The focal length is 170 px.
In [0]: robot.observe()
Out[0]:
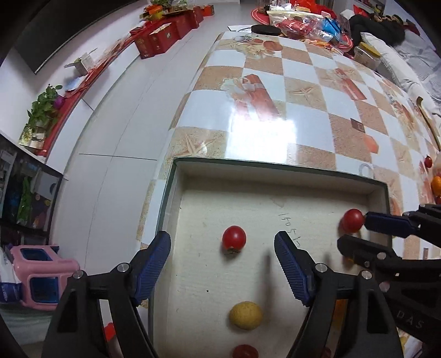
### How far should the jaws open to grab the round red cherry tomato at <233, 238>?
Around 1.9 cm.

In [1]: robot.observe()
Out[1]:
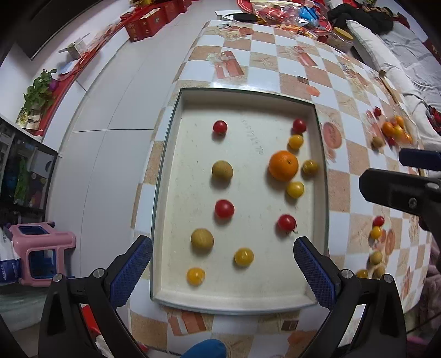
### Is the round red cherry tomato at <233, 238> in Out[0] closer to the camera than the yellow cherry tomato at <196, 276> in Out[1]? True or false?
True.

